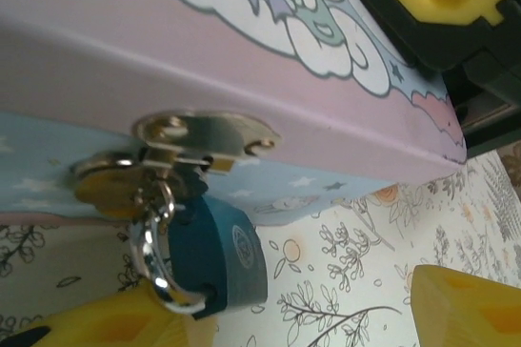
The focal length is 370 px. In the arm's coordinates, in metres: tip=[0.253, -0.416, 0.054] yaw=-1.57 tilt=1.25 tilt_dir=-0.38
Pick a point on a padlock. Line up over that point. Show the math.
Padlock: pixel (224, 255)
Spot straight below the gripper: (225, 307)
Error right in the image: about -0.029 m
Error up in the image: about 0.000 m
Image right, in the arm's axes = (cos(yaw), sin(yaw)) = (cos(-1.57), sin(-1.57)) = (0.001, -1.000)
Image up, in the arm's axes = (-sin(yaw), cos(yaw)) = (1.000, 0.001)
Move = error right * image right + error up * image up = -0.029 * (0.001, -1.000) + 0.000 * (1.000, 0.001) = (0.000, 0.029) m
New position = tip + move = (0.253, -0.416) + (0.000, 0.029) = (0.253, -0.387) m
Distance to move = sqrt(0.000^2 + 0.029^2) = 0.029 m
Already lined up (within 0.02 m)? 0.029 >= 0.02, so no
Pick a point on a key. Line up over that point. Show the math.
Key: pixel (107, 189)
Spot straight below the gripper: (225, 307)
Error right in the image: about -0.054 m
Error up in the image: about 0.005 m
Image right, in the arm's axes = (cos(yaw), sin(yaw)) = (cos(-1.57), sin(-1.57)) = (0.001, -1.000)
Image up, in the arm's axes = (-sin(yaw), cos(yaw)) = (1.000, 0.001)
Move = error right * image right + error up * image up = -0.054 * (0.001, -1.000) + 0.005 * (1.000, 0.001) = (0.005, 0.054) m
New position = tip + move = (0.253, -0.416) + (0.005, 0.054) = (0.258, -0.362) m
Distance to move = sqrt(0.005^2 + 0.054^2) = 0.054 m
Already lined up (within 0.02 m)? 0.054 >= 0.02, so no
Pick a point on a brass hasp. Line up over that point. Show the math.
Brass hasp: pixel (205, 132)
Spot straight below the gripper: (225, 307)
Error right in the image: about -0.051 m
Error up in the image: about 0.005 m
Image right, in the arm's axes = (cos(yaw), sin(yaw)) = (cos(-1.57), sin(-1.57)) = (0.001, -1.000)
Image up, in the arm's axes = (-sin(yaw), cos(yaw)) = (1.000, 0.001)
Move = error right * image right + error up * image up = -0.051 * (0.001, -1.000) + 0.005 * (1.000, 0.001) = (0.005, 0.051) m
New position = tip + move = (0.253, -0.416) + (0.005, 0.051) = (0.258, -0.365) m
Distance to move = sqrt(0.005^2 + 0.051^2) = 0.051 m
Already lined up (within 0.02 m)? 0.051 >= 0.02, so no
